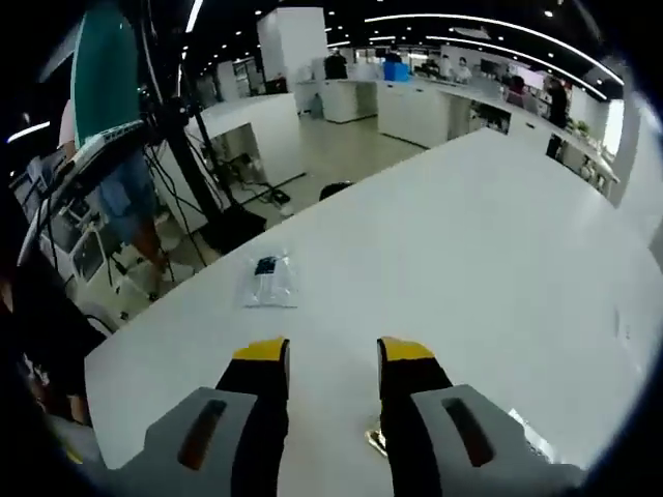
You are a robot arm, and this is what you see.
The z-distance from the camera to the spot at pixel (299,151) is 172.0 cm.
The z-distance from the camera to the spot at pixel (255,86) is 377.8 cm.
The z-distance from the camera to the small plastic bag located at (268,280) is 19.2 cm.
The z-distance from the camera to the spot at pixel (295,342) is 14.9 cm.
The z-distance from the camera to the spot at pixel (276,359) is 8.3 cm.
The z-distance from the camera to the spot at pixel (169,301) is 18.1 cm.
